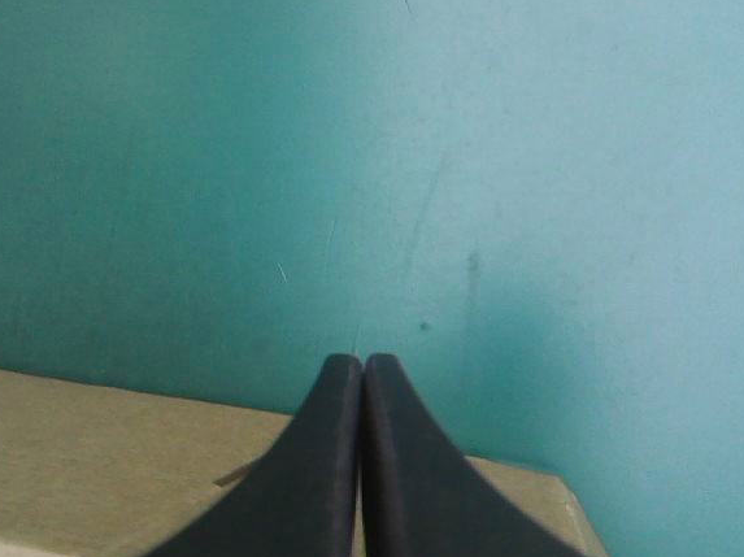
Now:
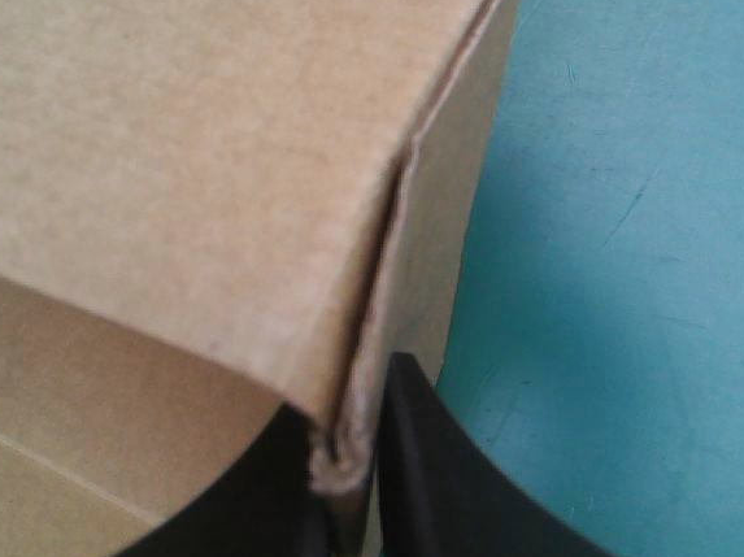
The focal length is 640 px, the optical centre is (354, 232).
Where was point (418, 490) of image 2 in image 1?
on the gripper
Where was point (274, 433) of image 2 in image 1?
on the gripper
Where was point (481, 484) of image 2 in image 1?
on the gripper
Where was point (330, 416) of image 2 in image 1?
on the gripper
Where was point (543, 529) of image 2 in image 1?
on the gripper
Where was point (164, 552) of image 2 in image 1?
on the gripper
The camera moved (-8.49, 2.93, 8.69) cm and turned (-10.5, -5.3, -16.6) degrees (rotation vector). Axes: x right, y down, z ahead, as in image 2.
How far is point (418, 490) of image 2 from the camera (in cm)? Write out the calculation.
In image 1: it moves with the camera, so can't triangulate
Depth ≈ 7.6 cm
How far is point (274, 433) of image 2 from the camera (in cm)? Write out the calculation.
In image 1: it moves with the camera, so can't triangulate
Depth ≈ 8.9 cm
